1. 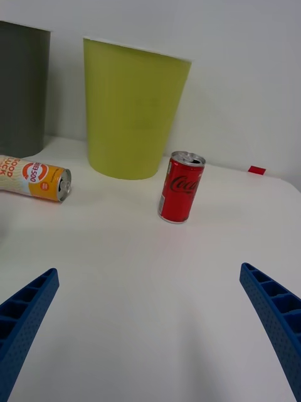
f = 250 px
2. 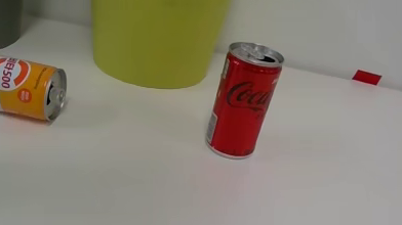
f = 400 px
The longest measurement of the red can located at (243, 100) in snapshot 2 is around 0.112 m.
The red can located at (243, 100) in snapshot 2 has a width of 0.048 m.
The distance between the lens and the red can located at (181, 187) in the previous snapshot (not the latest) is 0.357 m.
